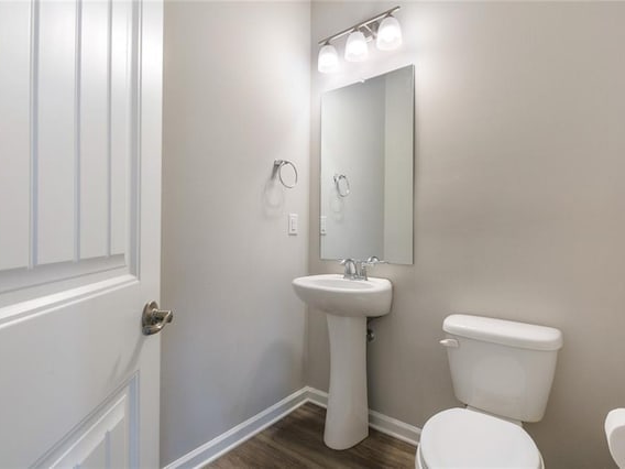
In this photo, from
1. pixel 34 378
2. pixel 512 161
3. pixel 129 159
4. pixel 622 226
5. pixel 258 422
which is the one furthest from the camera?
pixel 258 422

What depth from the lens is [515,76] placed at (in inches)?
53.1

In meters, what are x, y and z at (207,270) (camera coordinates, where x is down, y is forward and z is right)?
(0.17, 1.45, -0.49)

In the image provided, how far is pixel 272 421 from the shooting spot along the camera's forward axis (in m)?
1.76

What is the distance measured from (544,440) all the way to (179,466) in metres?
1.53

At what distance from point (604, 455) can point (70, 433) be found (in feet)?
5.61

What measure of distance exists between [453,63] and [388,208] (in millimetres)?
769

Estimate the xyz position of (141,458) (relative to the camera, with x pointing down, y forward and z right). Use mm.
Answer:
(481, 659, -368)

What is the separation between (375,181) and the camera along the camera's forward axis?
70.3 inches

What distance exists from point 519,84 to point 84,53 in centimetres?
156

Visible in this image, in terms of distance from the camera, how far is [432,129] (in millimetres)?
1573

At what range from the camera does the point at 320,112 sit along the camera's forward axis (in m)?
2.01

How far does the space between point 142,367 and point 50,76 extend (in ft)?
1.81

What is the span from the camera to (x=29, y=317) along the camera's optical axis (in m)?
0.38

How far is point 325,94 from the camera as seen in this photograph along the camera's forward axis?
6.50 ft

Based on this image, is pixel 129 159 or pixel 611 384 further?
pixel 611 384

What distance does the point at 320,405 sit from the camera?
6.38ft

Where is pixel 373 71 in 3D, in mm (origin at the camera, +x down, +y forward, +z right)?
(-943, 1788, 352)

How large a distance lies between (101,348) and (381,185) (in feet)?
5.01

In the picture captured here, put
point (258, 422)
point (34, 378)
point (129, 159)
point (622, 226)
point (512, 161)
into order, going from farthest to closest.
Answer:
point (258, 422) > point (512, 161) > point (622, 226) > point (129, 159) > point (34, 378)

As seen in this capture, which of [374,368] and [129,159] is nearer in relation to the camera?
[129,159]

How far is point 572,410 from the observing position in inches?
48.5

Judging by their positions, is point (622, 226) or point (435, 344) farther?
point (435, 344)
